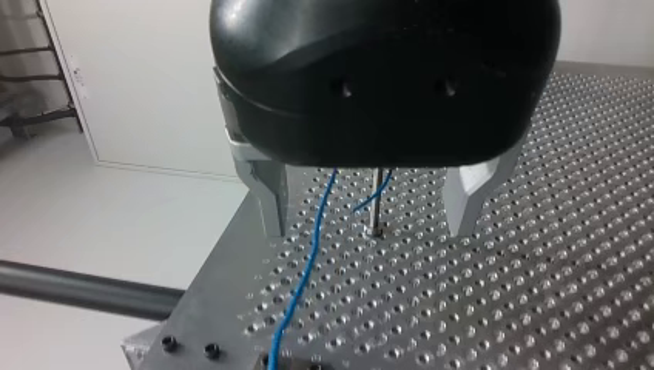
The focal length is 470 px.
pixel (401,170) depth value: 0.510 metres.
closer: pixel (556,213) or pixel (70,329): Pixel (556,213).
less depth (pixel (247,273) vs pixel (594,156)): Pixel (247,273).
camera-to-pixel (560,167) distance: 0.521 metres.
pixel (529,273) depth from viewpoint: 0.386 metres.
